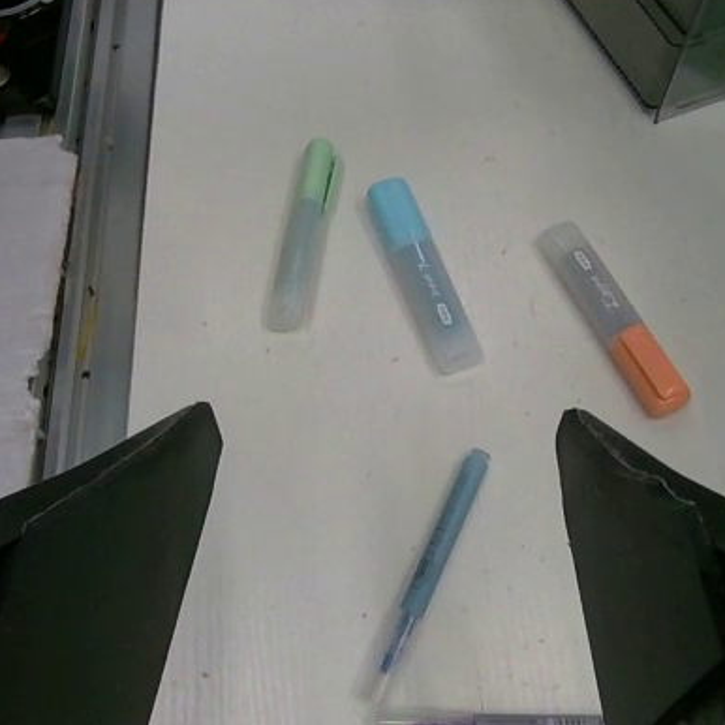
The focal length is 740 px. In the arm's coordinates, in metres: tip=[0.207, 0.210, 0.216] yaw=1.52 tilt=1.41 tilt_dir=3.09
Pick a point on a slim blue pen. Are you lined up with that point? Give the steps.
Slim blue pen: pixel (419, 592)
Going straight down, the gripper lands at: (383, 607)
Offset right in the image: about 0.016 m
Offset up in the image: about 0.006 m
Image right, in the arm's axes = (cos(yaw), sin(yaw)) = (cos(1.52), sin(1.52)) = (0.051, 0.999)
Image up, in the arm's axes = (-sin(yaw), cos(yaw)) = (-0.999, 0.051)
Move = offset right * image right + offset up * image up = 0.016 * (0.051, 0.999) + 0.006 * (-0.999, 0.051) = (-0.005, 0.016) m
Target = tip + move = (0.207, 0.210) + (-0.005, 0.016) = (0.202, 0.226) m
Length of the move = sqrt((-0.005)^2 + 0.016^2) = 0.017 m
Lined up (within 0.02 m)? 0.017 < 0.02, so yes
